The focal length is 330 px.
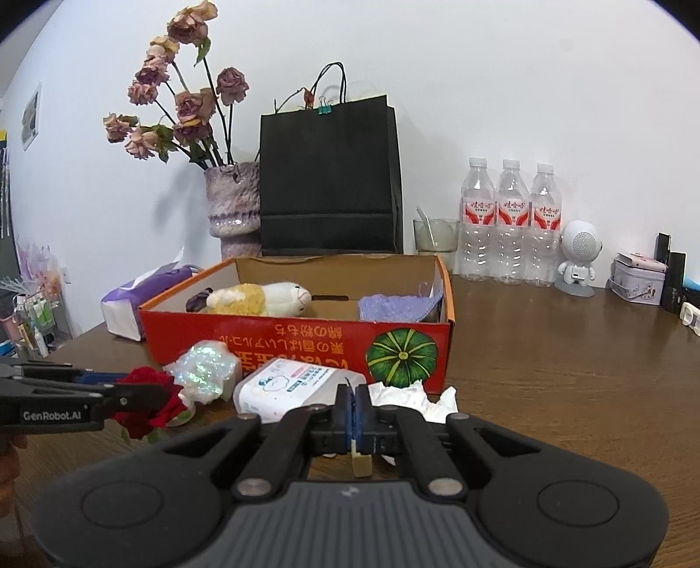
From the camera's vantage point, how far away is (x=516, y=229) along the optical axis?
499 millimetres

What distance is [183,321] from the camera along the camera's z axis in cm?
29.4

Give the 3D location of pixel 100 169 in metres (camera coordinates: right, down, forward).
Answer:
(-0.919, -0.531, 0.832)

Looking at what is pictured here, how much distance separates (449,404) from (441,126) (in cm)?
52.1

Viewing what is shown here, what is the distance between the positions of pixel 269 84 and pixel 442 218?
0.480 meters

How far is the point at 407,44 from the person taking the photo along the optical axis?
1.512ft

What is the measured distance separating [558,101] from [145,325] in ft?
2.457

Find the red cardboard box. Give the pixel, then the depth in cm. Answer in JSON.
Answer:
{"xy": [306, 345], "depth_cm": 27.4}

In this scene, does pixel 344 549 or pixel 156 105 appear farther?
pixel 156 105

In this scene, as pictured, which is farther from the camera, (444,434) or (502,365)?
(502,365)

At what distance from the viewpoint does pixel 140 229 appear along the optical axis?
33.81 inches

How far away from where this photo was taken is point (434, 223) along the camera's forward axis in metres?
0.567

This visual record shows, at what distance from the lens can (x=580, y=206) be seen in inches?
19.00

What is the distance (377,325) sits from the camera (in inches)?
9.92

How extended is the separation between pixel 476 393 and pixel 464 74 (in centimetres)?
56.1

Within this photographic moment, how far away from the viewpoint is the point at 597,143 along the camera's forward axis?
1.372 ft

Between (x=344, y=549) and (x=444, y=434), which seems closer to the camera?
(x=344, y=549)

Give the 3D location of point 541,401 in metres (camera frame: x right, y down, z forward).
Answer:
(0.168, 0.077, 0.246)
